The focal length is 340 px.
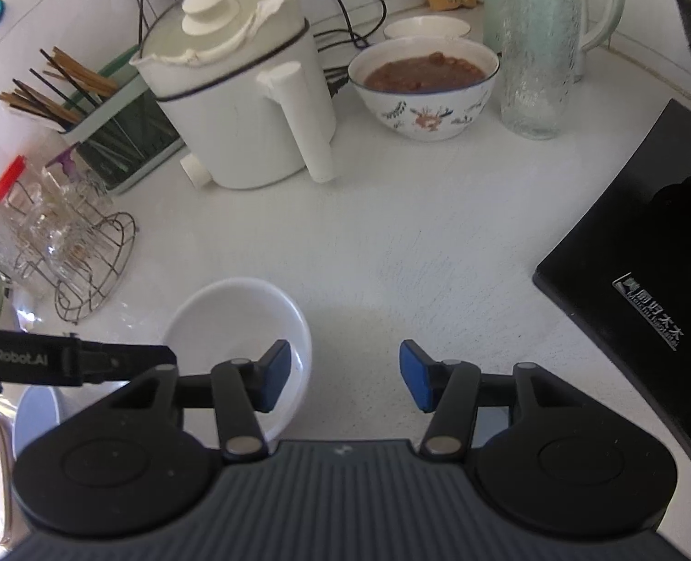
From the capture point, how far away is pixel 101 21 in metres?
0.287

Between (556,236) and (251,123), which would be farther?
(251,123)

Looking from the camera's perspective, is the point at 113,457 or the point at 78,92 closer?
the point at 113,457

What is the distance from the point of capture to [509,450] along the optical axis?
0.052 m

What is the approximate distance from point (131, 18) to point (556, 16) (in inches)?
21.85

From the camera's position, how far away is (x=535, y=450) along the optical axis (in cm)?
5.1

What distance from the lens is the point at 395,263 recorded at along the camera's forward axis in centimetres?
25.3

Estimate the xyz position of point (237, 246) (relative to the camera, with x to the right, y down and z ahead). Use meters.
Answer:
(-0.100, -0.031, 0.301)

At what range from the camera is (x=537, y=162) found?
10.64 inches

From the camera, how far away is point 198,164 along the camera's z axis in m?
0.318

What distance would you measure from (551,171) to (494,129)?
7.9cm

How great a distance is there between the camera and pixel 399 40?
308mm

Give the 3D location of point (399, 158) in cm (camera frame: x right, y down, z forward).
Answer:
(5.3, -11.8, 30.9)

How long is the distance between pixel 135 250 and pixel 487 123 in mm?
422

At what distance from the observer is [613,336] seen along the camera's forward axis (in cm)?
17.4

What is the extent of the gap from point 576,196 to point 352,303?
8.65 inches

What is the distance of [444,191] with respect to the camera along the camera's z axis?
10.90 inches

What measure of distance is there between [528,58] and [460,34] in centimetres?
14.8

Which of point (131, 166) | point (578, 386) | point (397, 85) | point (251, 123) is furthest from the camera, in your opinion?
point (131, 166)

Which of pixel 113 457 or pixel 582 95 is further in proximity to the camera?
pixel 582 95

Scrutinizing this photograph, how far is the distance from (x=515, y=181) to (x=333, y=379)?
0.745ft

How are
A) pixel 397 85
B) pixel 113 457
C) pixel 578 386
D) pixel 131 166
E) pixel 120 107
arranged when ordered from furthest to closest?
pixel 131 166, pixel 120 107, pixel 397 85, pixel 578 386, pixel 113 457

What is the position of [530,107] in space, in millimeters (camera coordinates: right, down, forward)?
(185, -168, 266)
